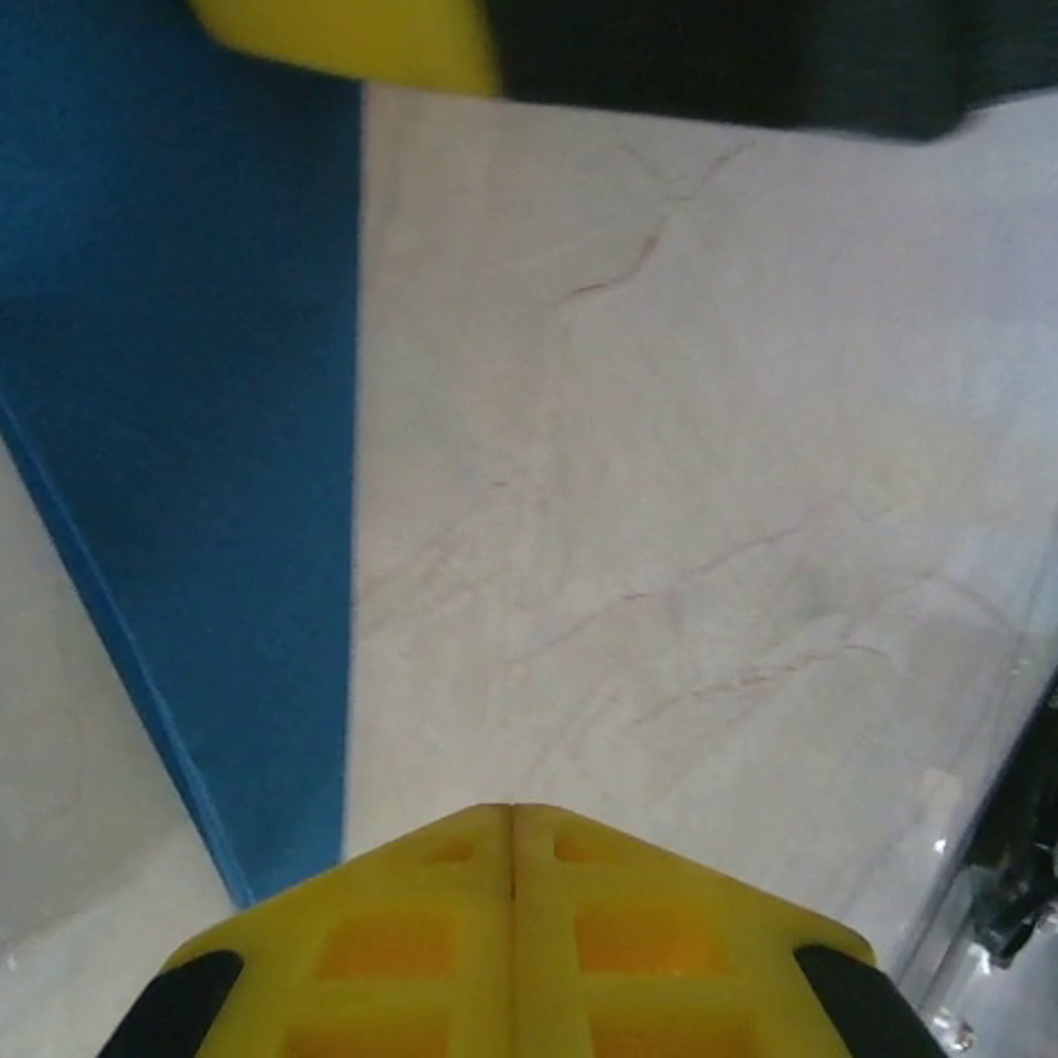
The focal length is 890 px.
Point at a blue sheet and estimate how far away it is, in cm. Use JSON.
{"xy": [129, 192], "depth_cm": 8.2}
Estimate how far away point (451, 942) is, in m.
0.070
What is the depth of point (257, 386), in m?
0.095
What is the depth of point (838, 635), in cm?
20.9
